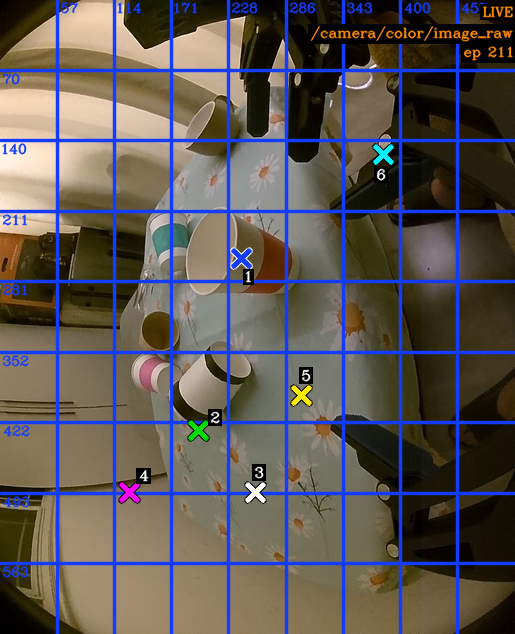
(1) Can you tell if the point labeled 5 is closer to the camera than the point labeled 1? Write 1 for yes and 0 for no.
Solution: 0
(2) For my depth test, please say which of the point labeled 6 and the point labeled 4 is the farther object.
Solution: The point labeled 4.
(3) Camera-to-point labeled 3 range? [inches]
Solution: About 10.3 in.
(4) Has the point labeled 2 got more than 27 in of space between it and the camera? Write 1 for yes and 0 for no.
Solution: 0
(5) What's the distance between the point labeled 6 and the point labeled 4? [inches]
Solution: About 64.6 in.
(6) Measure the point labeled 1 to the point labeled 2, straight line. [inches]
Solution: About 12.2 in.
